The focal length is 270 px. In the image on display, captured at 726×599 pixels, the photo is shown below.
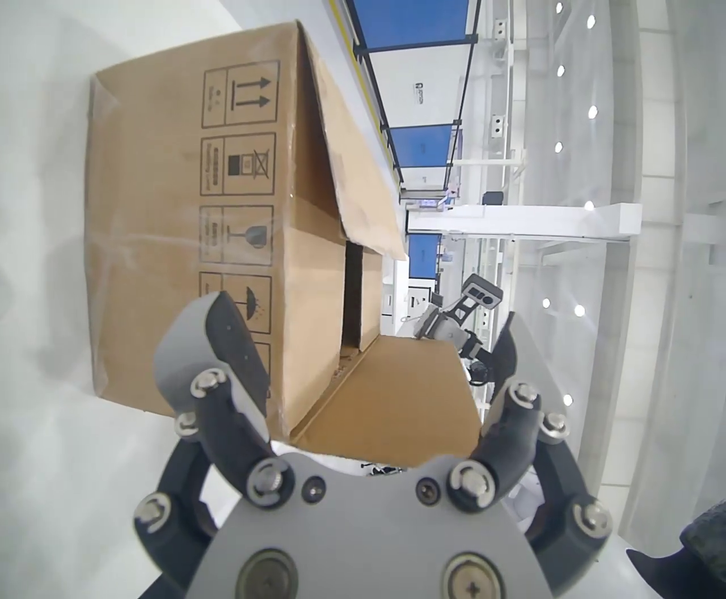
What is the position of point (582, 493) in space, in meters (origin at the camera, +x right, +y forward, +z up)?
(0.054, 0.065, -0.050)

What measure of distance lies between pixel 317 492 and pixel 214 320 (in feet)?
0.210

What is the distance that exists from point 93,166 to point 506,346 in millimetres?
266

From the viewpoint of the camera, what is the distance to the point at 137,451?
0.228 metres

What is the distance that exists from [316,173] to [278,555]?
0.587ft

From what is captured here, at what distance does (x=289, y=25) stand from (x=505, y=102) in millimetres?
7008

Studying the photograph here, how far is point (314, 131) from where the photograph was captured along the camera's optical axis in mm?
160

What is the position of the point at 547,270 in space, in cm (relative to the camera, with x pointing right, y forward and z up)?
(409.0, 619.0, 67.1)

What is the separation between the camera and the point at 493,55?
5042mm

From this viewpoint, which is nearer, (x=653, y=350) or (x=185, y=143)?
(x=185, y=143)

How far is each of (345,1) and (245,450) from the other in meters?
3.122

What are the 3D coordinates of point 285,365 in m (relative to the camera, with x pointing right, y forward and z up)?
(-0.049, 0.154, -0.038)

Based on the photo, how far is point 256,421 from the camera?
8.2 centimetres

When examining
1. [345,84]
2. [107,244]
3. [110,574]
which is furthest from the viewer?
[345,84]

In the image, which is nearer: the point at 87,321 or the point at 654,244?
the point at 87,321

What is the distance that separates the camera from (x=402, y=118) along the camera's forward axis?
3532mm

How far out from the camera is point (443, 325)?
462 mm

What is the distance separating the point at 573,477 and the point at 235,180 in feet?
0.618

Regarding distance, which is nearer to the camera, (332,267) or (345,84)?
(332,267)

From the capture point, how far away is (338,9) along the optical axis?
2.005 m

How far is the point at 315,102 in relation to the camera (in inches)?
6.17

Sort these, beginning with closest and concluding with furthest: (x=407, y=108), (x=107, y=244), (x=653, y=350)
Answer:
(x=107, y=244), (x=407, y=108), (x=653, y=350)

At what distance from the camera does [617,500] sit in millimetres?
4467
